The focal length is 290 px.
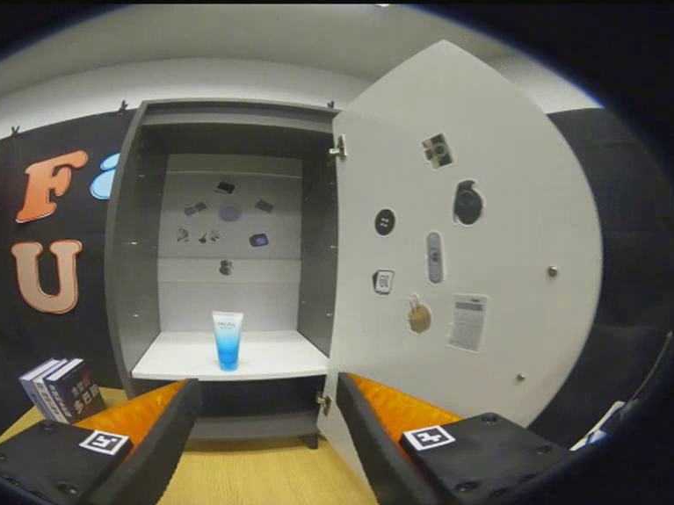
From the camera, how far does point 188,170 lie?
704 millimetres

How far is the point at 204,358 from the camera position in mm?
504

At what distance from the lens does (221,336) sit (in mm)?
448

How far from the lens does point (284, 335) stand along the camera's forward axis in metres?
0.744

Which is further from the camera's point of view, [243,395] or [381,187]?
[243,395]

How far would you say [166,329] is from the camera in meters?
0.652

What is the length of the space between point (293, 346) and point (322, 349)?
77 mm

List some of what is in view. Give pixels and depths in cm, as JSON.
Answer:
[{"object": "grey cabinet", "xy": [130, 247], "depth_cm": 43.7}]

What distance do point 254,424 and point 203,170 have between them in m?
0.800

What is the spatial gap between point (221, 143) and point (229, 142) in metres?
0.025

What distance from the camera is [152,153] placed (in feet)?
1.743

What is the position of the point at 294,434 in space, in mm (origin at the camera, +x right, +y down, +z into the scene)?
(-76, 498, 558)

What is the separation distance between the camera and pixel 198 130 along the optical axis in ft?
1.796

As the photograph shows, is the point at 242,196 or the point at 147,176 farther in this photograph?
the point at 242,196

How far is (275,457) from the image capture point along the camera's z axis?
1.756 ft

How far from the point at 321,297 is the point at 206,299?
0.320 m

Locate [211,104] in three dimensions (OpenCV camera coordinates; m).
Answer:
(-0.243, -0.383, 0.505)
